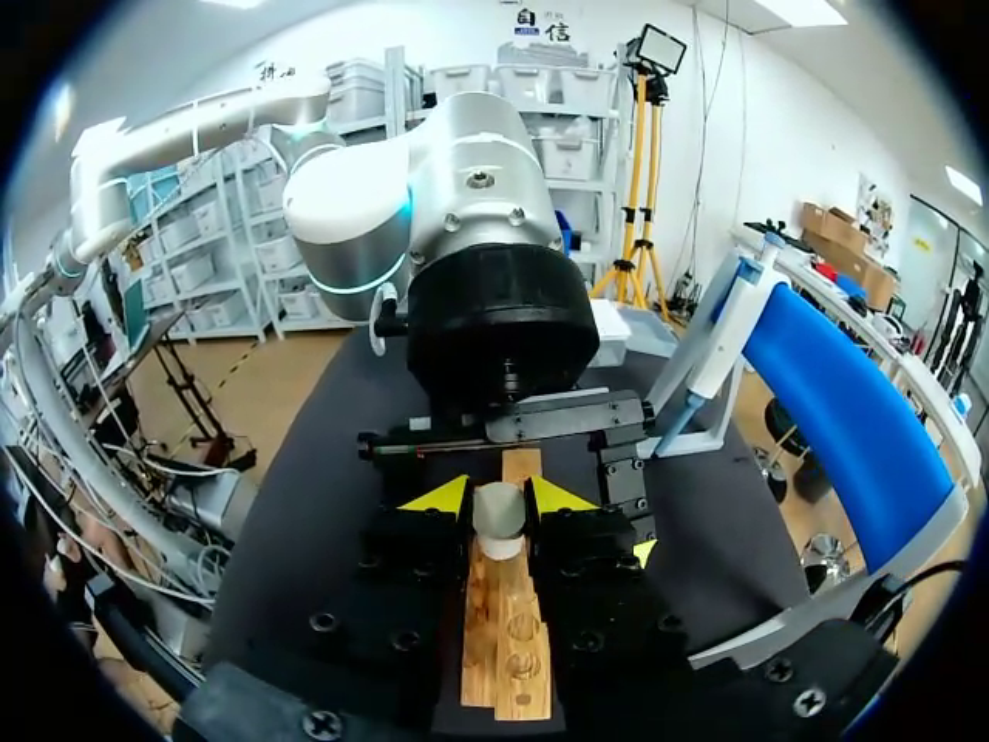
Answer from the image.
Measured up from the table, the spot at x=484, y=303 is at 28.8 centimeters.
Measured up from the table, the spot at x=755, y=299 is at 25.2 centimeters.
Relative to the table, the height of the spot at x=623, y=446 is 20.4 centimeters.
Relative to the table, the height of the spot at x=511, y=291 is 29.0 centimeters.
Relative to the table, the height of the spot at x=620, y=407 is 22.1 centimeters.
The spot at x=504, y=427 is 21.7 centimeters above the table.
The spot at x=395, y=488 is 0.0 centimeters above the table.
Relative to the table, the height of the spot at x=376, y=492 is 0.0 centimeters.
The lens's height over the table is 32.8 centimeters.
